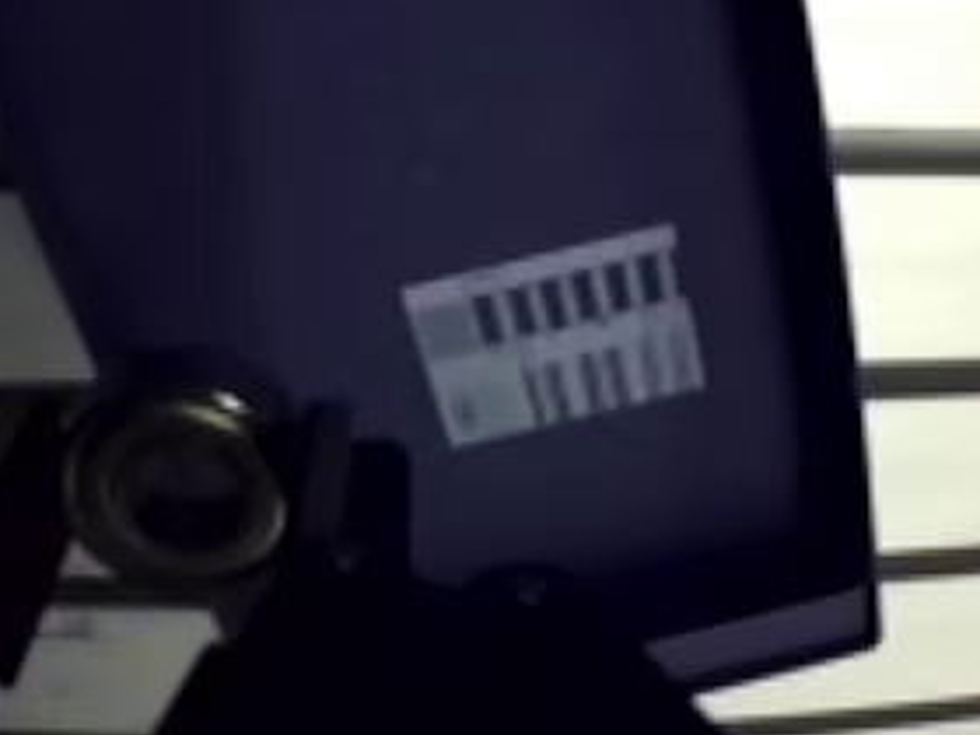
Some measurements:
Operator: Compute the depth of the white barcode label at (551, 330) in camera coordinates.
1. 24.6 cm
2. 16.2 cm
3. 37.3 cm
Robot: 1
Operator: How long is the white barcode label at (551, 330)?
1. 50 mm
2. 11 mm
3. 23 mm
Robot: 1
